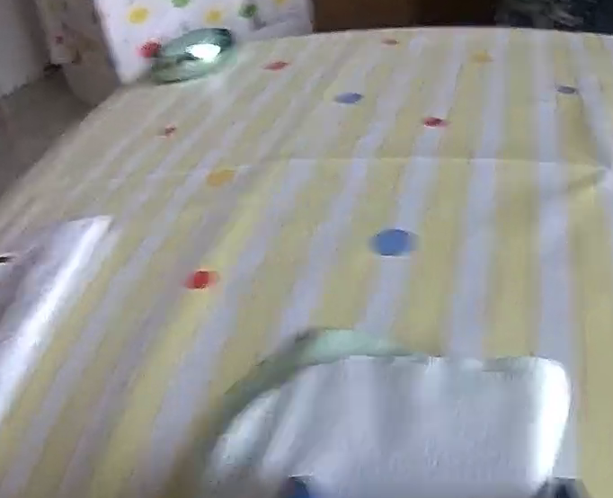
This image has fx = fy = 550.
Question: Point (x=436, y=156) and point (x=573, y=460): which one is nearer to the camera?
Answer: point (x=573, y=460)

Question: In this image, is point (x=20, y=126) over 87 cm away from the camera? Reply YES or NO.
Answer: YES

Question: Relative to the camera, is point (x=202, y=401) nearer than point (x=426, y=451)? Reply YES or NO.
Answer: NO

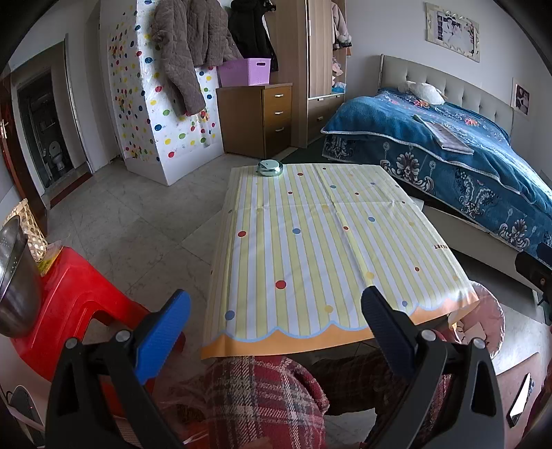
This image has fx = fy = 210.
Question: Point (x=314, y=269) and point (x=155, y=105): which one is nearer to the camera?
Answer: point (x=314, y=269)

Question: In this image, is point (x=283, y=169) over 20 cm away from the camera? Reply YES or NO.
Answer: YES

Question: Relative to the camera, is point (x=295, y=251) nearer than point (x=245, y=203)? Reply YES or NO.
Answer: YES

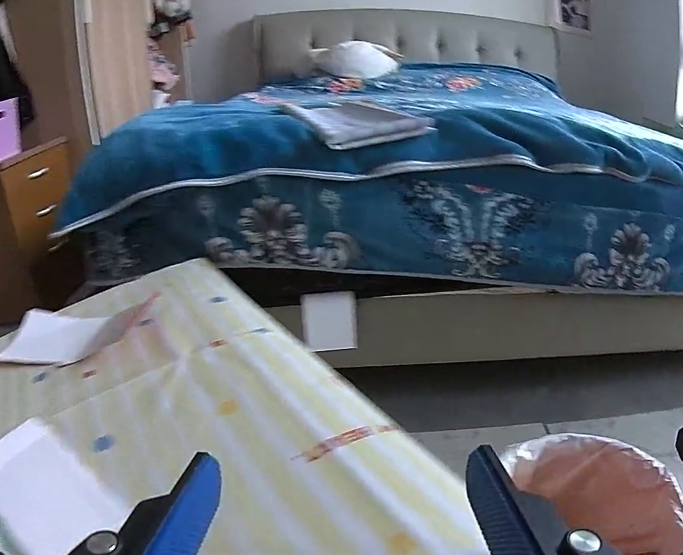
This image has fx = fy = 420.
Question: Point (x=106, y=513) and point (x=323, y=430): which one is nearer to the camera?
Answer: point (x=106, y=513)

Question: In this image, is point (x=470, y=417) over 37 cm away from the camera? Reply YES or NO.
Answer: YES

Question: Relative to the camera, is point (x=135, y=145) nearer than point (x=615, y=59)? Reply YES or NO.
Answer: YES

